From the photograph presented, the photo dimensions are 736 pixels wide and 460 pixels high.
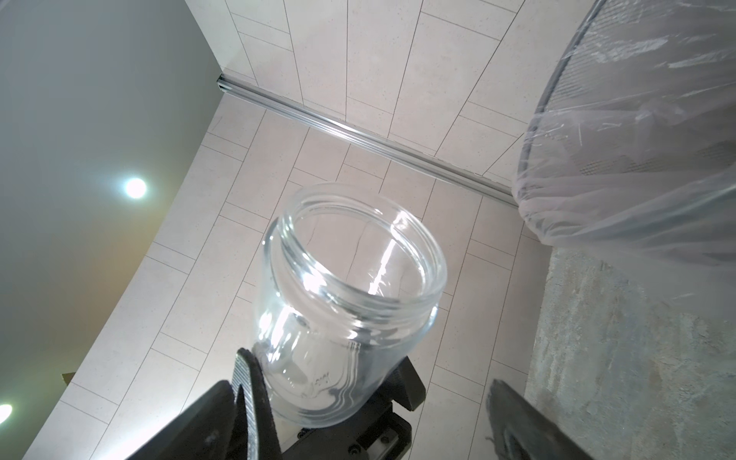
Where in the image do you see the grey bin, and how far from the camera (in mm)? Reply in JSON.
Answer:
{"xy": [637, 139], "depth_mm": 237}

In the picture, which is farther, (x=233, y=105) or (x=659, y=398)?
(x=233, y=105)

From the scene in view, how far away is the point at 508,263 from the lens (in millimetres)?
667

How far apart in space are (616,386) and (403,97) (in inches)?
23.31

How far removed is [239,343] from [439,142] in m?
0.67

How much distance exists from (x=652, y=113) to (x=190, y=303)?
32.81 inches

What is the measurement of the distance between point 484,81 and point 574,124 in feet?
0.84

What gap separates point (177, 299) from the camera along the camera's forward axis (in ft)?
2.13

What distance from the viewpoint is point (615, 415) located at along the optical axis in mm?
363

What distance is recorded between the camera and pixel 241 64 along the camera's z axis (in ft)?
2.15

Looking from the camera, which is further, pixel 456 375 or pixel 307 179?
pixel 307 179

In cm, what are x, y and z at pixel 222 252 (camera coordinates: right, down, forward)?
(-35.0, 2.0, 67.3)

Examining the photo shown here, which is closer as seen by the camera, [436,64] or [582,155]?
[582,155]

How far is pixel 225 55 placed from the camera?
2.132 ft

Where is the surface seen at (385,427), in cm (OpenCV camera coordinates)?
(2.4, 14.0, 21.1)

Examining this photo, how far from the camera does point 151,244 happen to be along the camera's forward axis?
0.68 m

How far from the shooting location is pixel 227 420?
88 mm

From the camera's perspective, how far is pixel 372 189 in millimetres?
702
